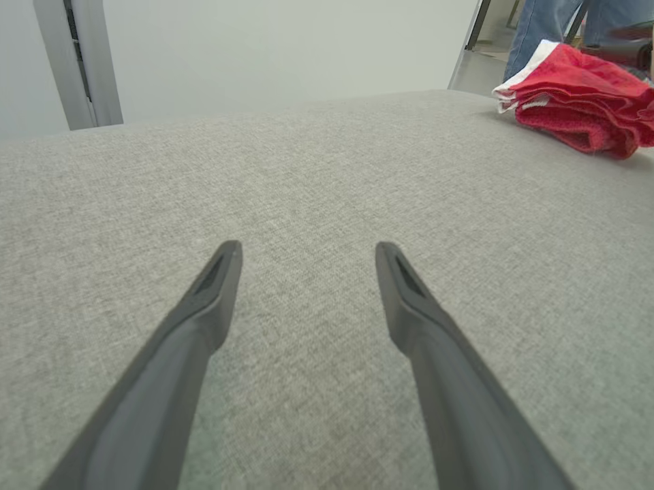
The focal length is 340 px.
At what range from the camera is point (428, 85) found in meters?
0.989

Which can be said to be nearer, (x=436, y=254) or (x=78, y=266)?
(x=78, y=266)

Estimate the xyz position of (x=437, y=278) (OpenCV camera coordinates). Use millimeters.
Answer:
(47, 14, 146)

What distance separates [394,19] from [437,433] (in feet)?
2.931

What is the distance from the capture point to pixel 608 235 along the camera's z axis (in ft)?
0.675

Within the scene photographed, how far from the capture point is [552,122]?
13.59 inches

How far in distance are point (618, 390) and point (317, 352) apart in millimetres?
109

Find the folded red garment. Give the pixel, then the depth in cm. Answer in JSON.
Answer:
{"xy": [591, 102], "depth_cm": 32.3}

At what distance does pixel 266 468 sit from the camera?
0.082m

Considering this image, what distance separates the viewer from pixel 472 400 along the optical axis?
0.064 metres

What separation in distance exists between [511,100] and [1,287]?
44.1cm

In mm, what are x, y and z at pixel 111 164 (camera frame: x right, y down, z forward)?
(-122, -46, 176)

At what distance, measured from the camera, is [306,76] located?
2.211 feet

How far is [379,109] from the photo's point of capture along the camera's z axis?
342 millimetres

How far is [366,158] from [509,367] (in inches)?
5.98

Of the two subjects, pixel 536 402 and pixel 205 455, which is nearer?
pixel 205 455

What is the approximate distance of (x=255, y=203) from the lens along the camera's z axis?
164mm
